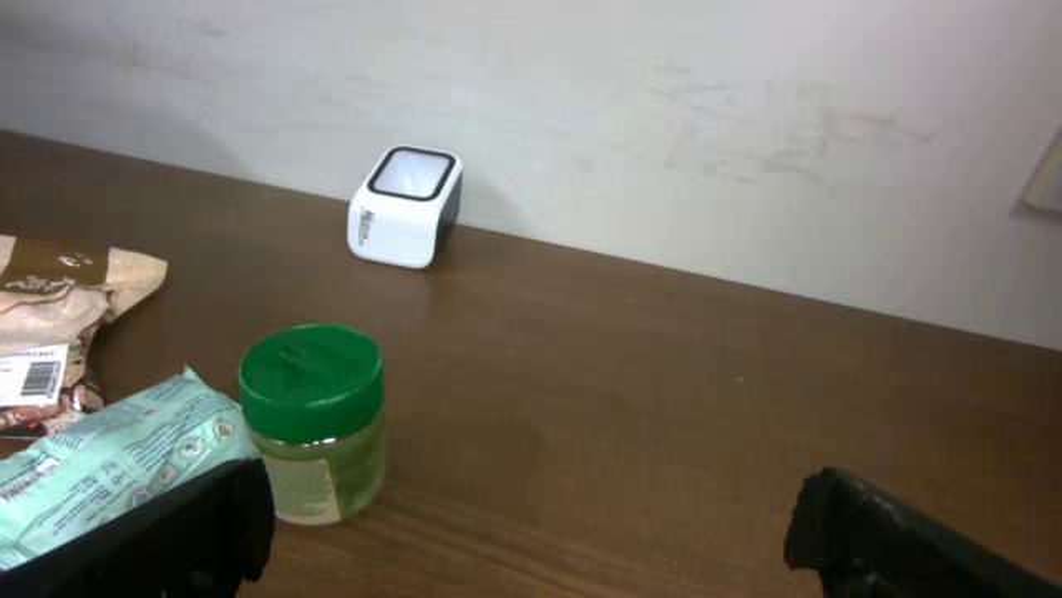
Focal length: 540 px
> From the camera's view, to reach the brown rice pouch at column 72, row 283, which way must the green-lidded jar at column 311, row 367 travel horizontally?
Left
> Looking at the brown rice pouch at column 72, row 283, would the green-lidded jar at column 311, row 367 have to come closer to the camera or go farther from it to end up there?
Farther
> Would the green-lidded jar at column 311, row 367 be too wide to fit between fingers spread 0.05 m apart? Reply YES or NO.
YES
